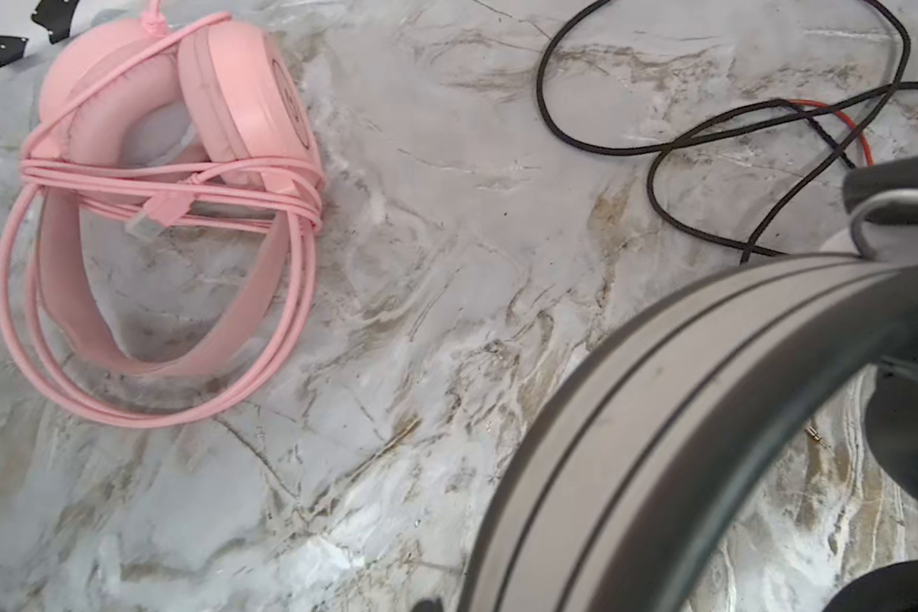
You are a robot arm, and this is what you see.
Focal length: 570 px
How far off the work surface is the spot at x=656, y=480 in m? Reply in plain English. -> Relative to the work surface, the height of the spot at x=656, y=480 is 0.275 m.
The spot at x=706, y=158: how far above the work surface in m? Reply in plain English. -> Measured up from the work surface, the spot at x=706, y=158 is at 0.000 m.
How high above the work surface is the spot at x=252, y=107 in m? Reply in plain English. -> Relative to the work surface, the height of the spot at x=252, y=107 is 0.088 m.
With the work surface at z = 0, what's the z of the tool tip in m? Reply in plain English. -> The fingertips are 0.232 m off the work surface.
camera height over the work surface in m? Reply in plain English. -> The lens's height over the work surface is 0.337 m.
